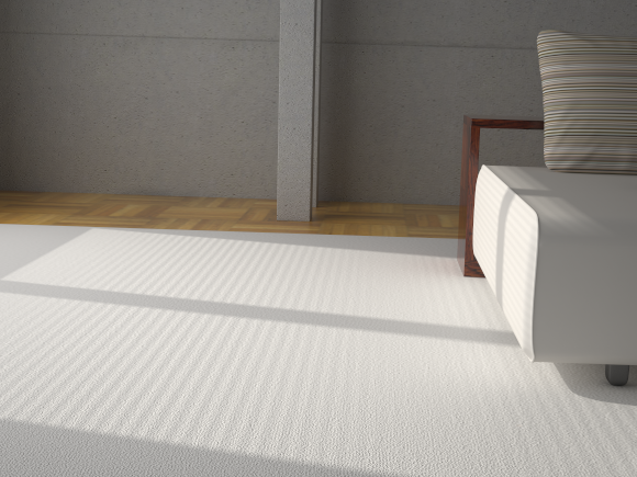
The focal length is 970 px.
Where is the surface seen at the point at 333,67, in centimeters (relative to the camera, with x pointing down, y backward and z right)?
(-117, -662, 10)

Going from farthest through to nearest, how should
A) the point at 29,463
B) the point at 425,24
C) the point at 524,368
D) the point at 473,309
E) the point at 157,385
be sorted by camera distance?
1. the point at 425,24
2. the point at 473,309
3. the point at 524,368
4. the point at 157,385
5. the point at 29,463

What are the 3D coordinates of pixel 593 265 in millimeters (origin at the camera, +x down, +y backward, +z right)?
(78, -2727, 783)

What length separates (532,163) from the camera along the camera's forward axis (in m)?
6.64

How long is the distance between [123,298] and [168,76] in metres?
3.17

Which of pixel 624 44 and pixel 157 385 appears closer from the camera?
pixel 157 385

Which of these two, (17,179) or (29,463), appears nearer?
(29,463)

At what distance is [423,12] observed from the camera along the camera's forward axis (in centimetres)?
651

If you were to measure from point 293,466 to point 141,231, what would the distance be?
10.7 feet

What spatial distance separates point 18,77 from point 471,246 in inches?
151

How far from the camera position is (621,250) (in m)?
2.72

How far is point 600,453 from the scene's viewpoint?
7.76 feet

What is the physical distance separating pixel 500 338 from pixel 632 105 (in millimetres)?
1252

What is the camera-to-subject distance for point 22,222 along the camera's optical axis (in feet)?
18.4

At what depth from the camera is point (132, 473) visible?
87.4 inches

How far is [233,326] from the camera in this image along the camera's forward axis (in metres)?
3.47

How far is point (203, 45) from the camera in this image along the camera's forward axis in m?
6.65

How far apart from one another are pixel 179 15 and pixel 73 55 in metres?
0.78

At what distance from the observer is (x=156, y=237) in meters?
5.20

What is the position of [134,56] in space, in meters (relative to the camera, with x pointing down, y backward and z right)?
(-1.25, -6.69, -1.25)

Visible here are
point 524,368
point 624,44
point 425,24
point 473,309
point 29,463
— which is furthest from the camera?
point 425,24

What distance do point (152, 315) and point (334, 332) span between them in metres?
0.69

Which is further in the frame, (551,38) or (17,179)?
(17,179)
